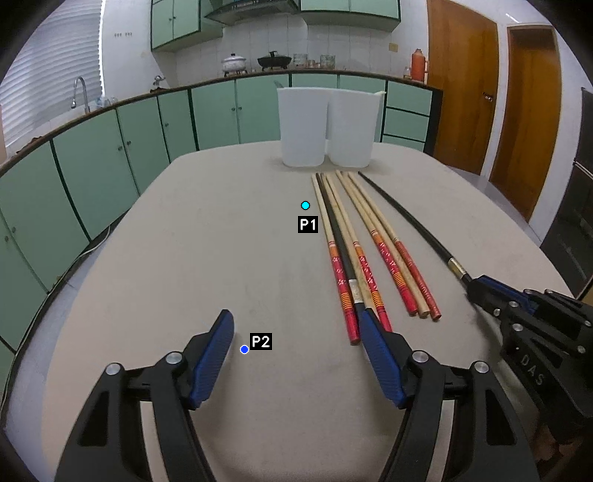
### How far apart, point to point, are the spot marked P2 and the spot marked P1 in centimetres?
16.2 centimetres

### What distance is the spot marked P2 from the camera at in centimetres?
11.9 centimetres

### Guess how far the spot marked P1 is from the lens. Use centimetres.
23.6 centimetres

